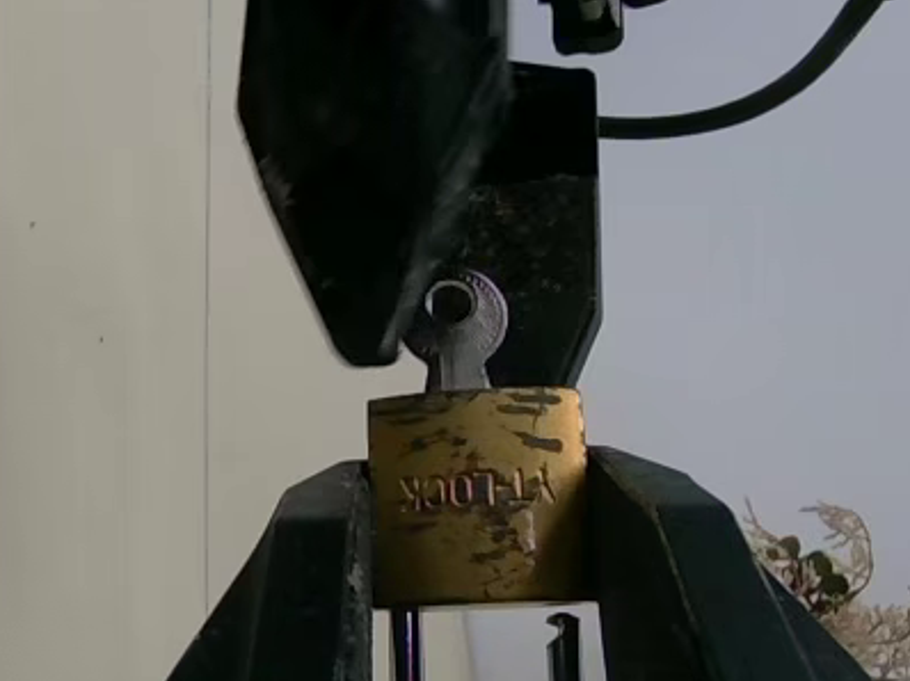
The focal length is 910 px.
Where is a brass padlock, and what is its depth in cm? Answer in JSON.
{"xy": [474, 494], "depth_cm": 9.4}
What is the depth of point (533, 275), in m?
0.14
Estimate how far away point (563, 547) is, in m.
0.09
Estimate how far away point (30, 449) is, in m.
0.25
